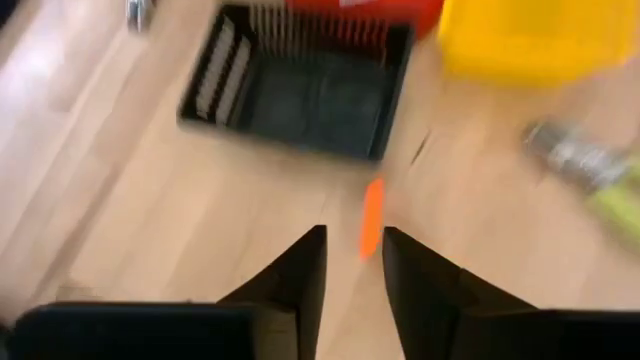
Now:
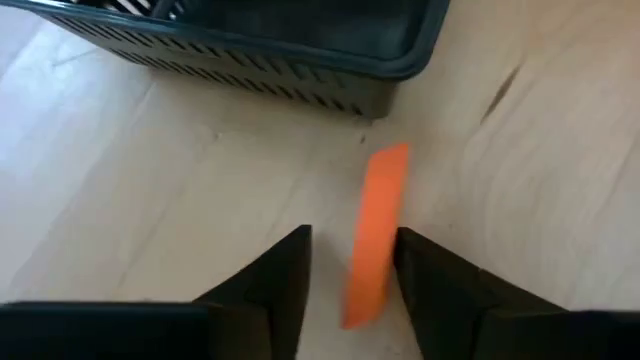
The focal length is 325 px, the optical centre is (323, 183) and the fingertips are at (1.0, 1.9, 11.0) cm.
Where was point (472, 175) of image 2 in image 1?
[410, 190]
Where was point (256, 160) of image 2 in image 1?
[303, 188]
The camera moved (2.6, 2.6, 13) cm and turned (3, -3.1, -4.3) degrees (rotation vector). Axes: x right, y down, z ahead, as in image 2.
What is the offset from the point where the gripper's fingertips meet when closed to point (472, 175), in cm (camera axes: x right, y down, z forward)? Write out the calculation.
Same point in image 1: (410, 190)
Lens distortion: small
Without the rotation = (410, 190) rotated by (-3, 3.1, 4.3) degrees = (428, 215)
Disparity in x = 428 - 472 = -44 px
Pixels from centre = 428 - 323 = 105 px
Depth = (focal length * move right - pixels from centre * move ahead) / disparity = (325 * 2.6 - 105 * 13) / (-44) = (845 - 1365) / (-44) = -520 / (-44) = 11.8 cm
Right of the camera = (x - centre x) * depth / focal length = (472 - 323) * 11.8 / 325 = 5.4 cm
Down from the camera = (y - centre y) * depth / focal length = (175 - 183) * 11.8 / 325 = -0.3 cm
From the fingertips = (right, down, depth) - fingertips = (5.4, -0.3, 11.8) - (1.0, 1.9, 11.0) = (4.4, -2.2, 0.8) cm
Between the fingers? maybe
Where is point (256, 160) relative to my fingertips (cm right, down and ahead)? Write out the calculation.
Same point in image 1: (303, 188)
Lens distortion: small
Without the rotation = (303, 188) rotated by (-3, 3.1, 4.3) degrees = (320, 204)
Disparity in x = 320 - 256 = 64 px
Pixels from centre = 320 - 323 = -3 px
Depth = (focal length * move right - pixels from centre * move ahead) / disparity = (325 * 2.6 - (-3) * 13) / 64 = (845 - (-39)) / 64 = 884 / 64 = 13.8 cm
Right of the camera = (x - centre x) * depth / focal length = (256 - 323) * 13.8 / 325 = -2.8 cm
Down from the camera = (y - centre y) * depth / focal length = (160 - 183) * 13.8 / 325 = -1.0 cm
From the fingertips = (right, down, depth) - fingertips = (-2.8, -1.0, 13.8) - (1.0, 1.9, 11.0) = (-3.8, -2.9, 2.8) cm
Between the fingers? no
